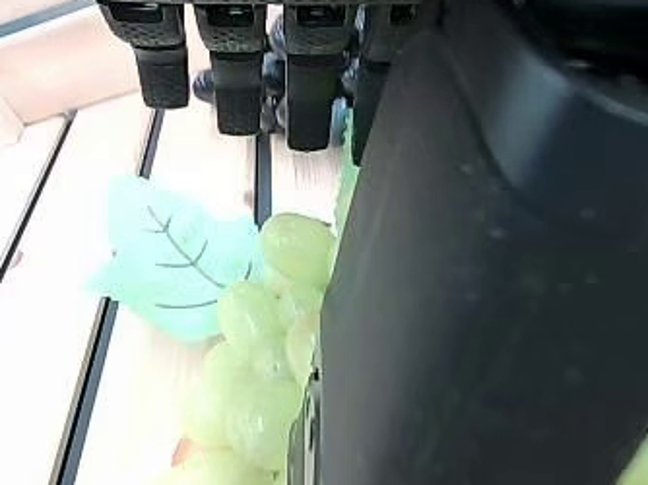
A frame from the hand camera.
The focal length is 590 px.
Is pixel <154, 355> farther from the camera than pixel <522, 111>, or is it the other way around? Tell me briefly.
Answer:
Pixel <154, 355> is more distant.
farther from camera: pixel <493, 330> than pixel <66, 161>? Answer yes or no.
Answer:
No
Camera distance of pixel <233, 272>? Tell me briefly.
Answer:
It's 22.0 cm away.
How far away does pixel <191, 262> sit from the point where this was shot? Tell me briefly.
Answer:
I'd say 22.0 cm.
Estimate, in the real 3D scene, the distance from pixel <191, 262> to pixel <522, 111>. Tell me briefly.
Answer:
About 17.9 cm, straight-line.
